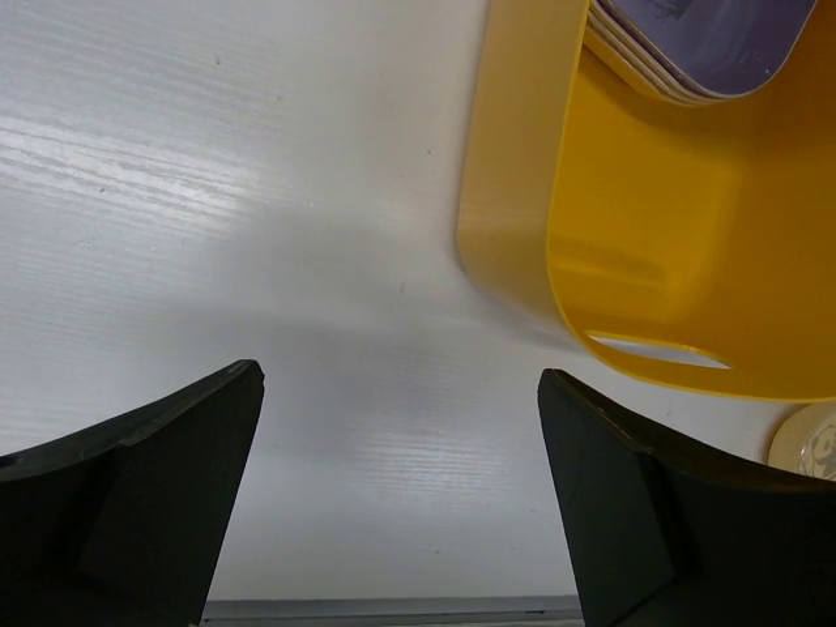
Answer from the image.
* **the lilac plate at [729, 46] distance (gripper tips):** 26.4 cm
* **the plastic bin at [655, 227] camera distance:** 31.7 cm
